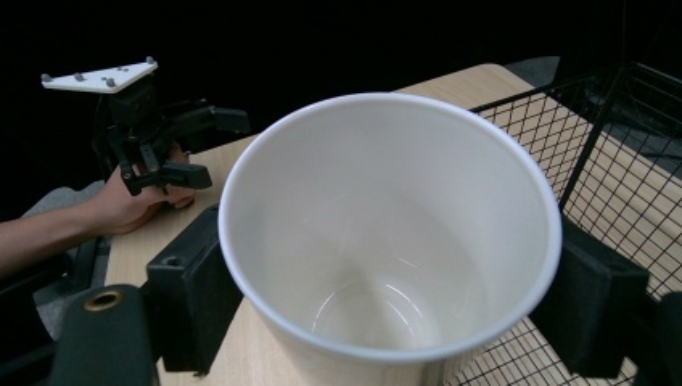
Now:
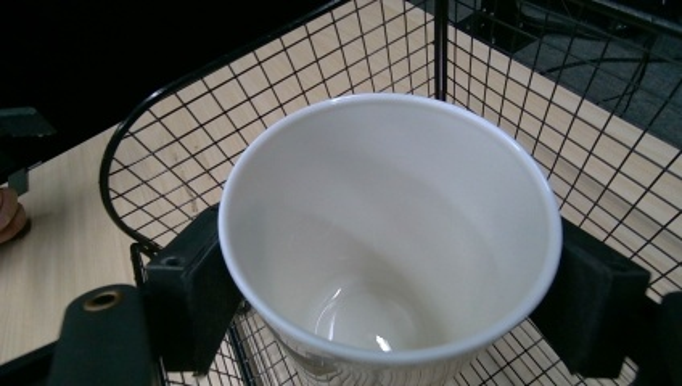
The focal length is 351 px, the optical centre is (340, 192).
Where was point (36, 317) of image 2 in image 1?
hidden
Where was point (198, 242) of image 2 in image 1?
on the gripper
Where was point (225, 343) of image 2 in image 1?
hidden
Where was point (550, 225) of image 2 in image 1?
on the gripper
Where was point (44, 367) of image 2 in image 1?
on the gripper
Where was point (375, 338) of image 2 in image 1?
hidden
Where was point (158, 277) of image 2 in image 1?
on the gripper
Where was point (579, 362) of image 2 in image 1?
on the gripper
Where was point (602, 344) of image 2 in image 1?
on the gripper
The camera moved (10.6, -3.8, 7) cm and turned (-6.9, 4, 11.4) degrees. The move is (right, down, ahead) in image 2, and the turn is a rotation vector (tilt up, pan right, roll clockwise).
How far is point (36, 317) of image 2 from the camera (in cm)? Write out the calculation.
Match in image 1: hidden, so can't triangulate
Depth ≈ 29.5 cm
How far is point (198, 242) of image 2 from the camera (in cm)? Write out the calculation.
Match in image 1: it moves with the camera, so can't triangulate
Depth ≈ 7.1 cm
